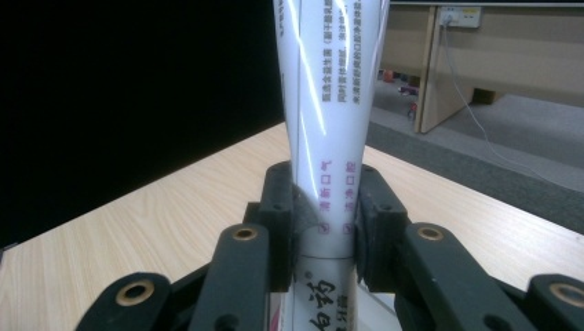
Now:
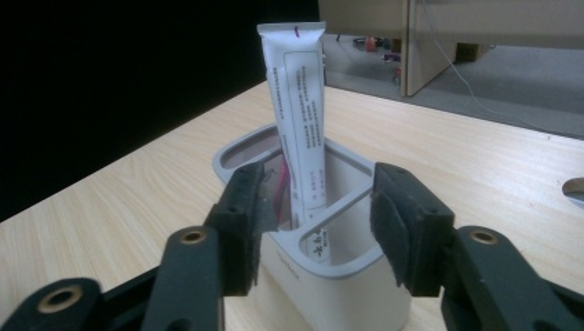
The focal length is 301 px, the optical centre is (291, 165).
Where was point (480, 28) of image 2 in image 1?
[500, 77]
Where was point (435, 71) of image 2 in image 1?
[451, 110]
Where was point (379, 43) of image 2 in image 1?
[397, 74]
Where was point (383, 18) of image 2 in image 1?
[404, 54]
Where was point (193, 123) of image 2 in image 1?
[210, 160]
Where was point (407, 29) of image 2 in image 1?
[426, 68]
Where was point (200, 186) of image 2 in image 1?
[212, 239]
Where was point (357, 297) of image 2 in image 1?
out of view
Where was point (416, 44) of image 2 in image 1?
[434, 84]
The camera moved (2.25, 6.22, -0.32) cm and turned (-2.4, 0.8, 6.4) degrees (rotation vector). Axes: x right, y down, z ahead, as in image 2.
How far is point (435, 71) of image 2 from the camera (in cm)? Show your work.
Same point in image 1: (451, 110)
Lens distortion: small
With the camera's turn undone = (451, 110) rotated by (2.4, -0.8, -6.4) degrees = (439, 80)
Parallax in y = 80 - 71 = 9 px, too small to triangulate
Depth by eye ≈ 187.0 cm
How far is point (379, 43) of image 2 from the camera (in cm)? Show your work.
Same point in image 1: (397, 74)
Lens distortion: small
With the camera's turn undone = (397, 74) rotated by (2.4, -0.8, -6.4) degrees = (382, 49)
Parallax in y = 49 - 43 = 6 px, too small to triangulate
Depth by eye ≈ 241.2 cm
